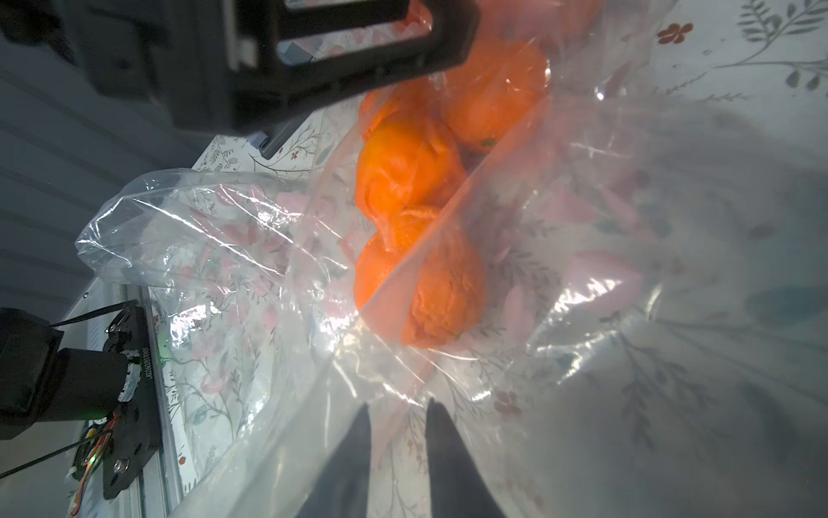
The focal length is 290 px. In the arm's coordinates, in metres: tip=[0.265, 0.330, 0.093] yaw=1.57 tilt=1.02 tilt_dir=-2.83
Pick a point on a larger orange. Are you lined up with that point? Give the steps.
Larger orange: at (496, 108)
Where the gripper would land if lowered vertically: (468, 420)
Offset right in the image ~ 0.046 m
Offset up in the image ~ 0.160 m
Image right, in the arm's axes = (cos(yaw), sin(yaw)) = (cos(1.57), sin(1.57)) = (0.001, 1.000)
Image up, in the arm's axes = (-sin(yaw), cos(yaw)) = (-1.000, 0.001)
Move = offset right * image right + offset up * image up = 0.046 * (0.001, 1.000) + 0.160 * (-1.000, 0.001) = (-0.160, 0.046) m
Goal = tip + move = (0.265, 0.330) + (-0.160, 0.046) = (0.105, 0.376) m
Length of the move = sqrt((-0.160)**2 + 0.046**2) = 0.166 m
Lined up (within 0.02 m)? 0.166 >= 0.02, so no
